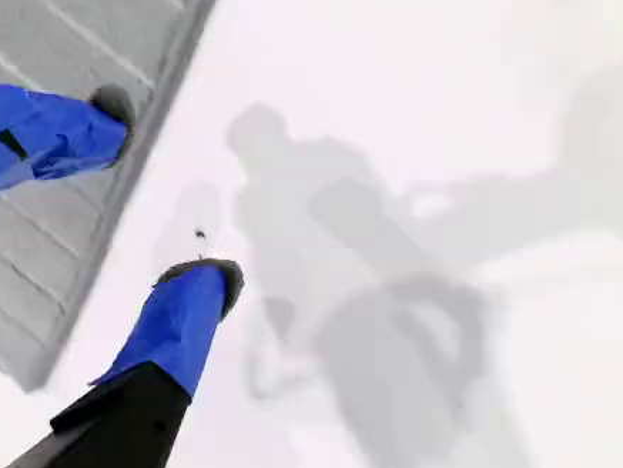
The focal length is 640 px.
**Question:** Range to the point at x=372, y=263 (inches)? Round it. Digits only.
**Answer:** 7

**Question:** Range to the point at x=62, y=206 (inches)? Round it. Digits only.
**Answer:** 9

**Question:** Range to the point at x=291, y=80 (inches)? Round it. Digits only.
**Answer:** 7

**Question:** Range to the point at x=515, y=191 (inches)? Round it. Digits only.
**Answer:** 7

**Question:** Range to the point at x=160, y=50 (inches)? Round it. Digits only.
**Answer:** 7

**Question:** Range to the point at x=304, y=29 (inches)? Round it. Digits only.
**Answer:** 7

**Question:** dist the point at x=515, y=191 to the point at x=160, y=50 (inches)? Round it. Digits only.
**Answer:** 4

